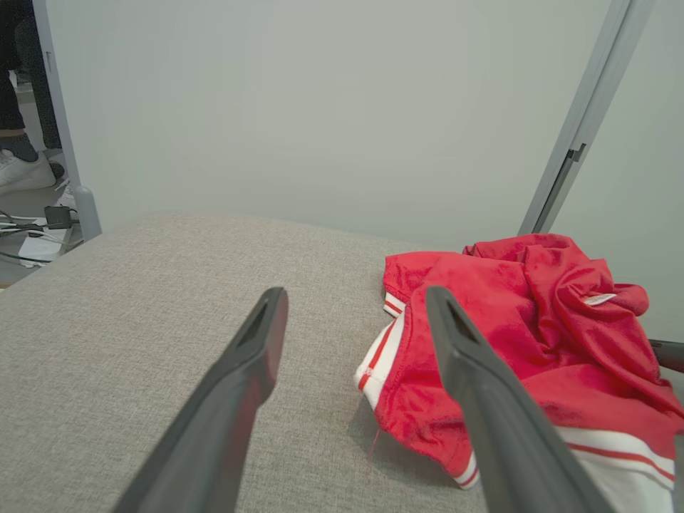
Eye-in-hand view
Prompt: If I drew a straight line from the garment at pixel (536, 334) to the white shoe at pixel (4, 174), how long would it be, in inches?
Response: 63.7

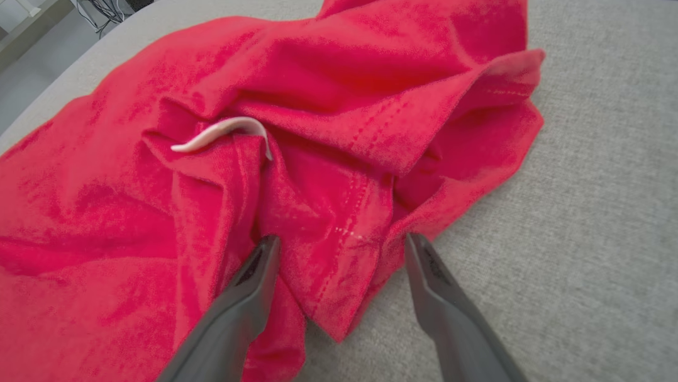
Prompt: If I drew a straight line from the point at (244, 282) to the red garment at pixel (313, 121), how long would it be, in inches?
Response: 2.2

